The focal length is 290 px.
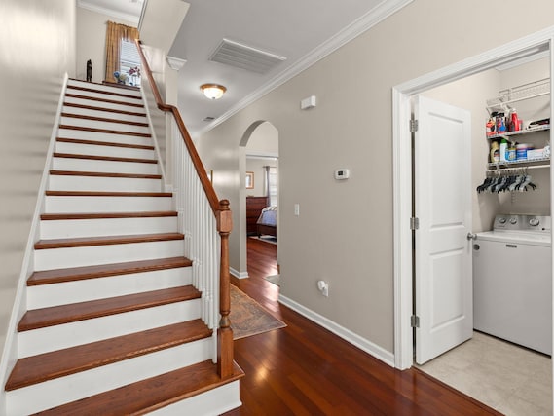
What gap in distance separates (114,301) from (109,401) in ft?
1.94

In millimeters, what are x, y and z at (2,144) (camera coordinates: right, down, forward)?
(-1290, -298, 1372)

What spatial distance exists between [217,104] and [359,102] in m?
2.71

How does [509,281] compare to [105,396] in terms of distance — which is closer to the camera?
[105,396]

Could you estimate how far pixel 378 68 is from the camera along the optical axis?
2.28 meters

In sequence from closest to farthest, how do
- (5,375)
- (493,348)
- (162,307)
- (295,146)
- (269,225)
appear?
(5,375) → (162,307) → (493,348) → (295,146) → (269,225)

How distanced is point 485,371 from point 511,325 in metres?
0.67

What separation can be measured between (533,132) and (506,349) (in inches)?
79.3

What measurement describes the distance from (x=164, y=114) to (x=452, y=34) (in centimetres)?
252

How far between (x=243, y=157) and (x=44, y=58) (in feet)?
8.72

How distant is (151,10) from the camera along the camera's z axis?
9.57 feet

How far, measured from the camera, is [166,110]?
110 inches

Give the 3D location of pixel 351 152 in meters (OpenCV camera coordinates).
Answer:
(0.66, -0.49, 2.55)

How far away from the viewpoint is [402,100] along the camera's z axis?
2.13 meters

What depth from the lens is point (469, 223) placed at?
2.61 m

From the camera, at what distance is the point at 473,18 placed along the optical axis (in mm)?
1709

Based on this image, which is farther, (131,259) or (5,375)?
(131,259)

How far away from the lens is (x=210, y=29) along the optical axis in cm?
251

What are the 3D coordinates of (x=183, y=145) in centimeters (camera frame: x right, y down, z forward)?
(-77, -52, 242)

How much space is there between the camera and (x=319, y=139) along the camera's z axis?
2.92 meters

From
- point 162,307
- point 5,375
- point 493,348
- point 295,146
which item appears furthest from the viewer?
point 295,146

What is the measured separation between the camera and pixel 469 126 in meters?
2.59
